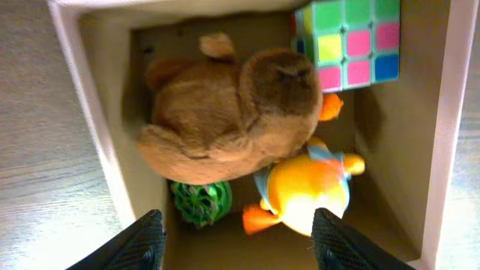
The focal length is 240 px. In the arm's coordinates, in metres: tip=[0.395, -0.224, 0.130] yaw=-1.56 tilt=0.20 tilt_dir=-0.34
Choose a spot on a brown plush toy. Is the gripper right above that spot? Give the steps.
Brown plush toy: at (235, 113)
Spot straight below the gripper: (233, 163)
Offset right in the picture ≈ 0.002 m
Offset up in the picture ≈ 0.032 m
Picture right, in the arm's axes = (cos(yaw), sin(yaw)) = (cos(-1.56), sin(-1.56)) = (0.011, -1.000)
Picture up, in the arm's axes = (-sin(yaw), cos(yaw)) = (1.000, 0.011)
Move = offset right × picture right + offset up × picture up = 0.002 × (0.011, -1.000) + 0.032 × (1.000, 0.011) = (0.032, -0.002) m
Target = tip + move = (0.395, -0.224) + (0.032, -0.002) = (0.427, -0.226) m
Length of the move = √(0.032² + (-0.002)²) = 0.032 m
Lined up (within 0.02 m)? 0.032 ≥ 0.02, so no
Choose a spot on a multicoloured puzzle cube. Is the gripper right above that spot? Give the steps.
Multicoloured puzzle cube: at (346, 30)
Spot straight below the gripper: (233, 163)
Offset right in the picture ≈ 0.073 m
Offset up in the picture ≈ 0.082 m
Picture right, in the arm's axes = (cos(yaw), sin(yaw)) = (cos(-1.56), sin(-1.56)) = (0.011, -1.000)
Picture up, in the arm's axes = (-sin(yaw), cos(yaw)) = (1.000, 0.011)
Move = offset right × picture right + offset up × picture up = 0.073 × (0.011, -1.000) + 0.082 × (1.000, 0.011) = (0.083, -0.072) m
Target = tip + move = (0.395, -0.224) + (0.083, -0.072) = (0.478, -0.296) m
Length of the move = √(0.083² + (-0.072)²) = 0.110 m
Lined up (within 0.02 m)? 0.110 ≥ 0.02, so no
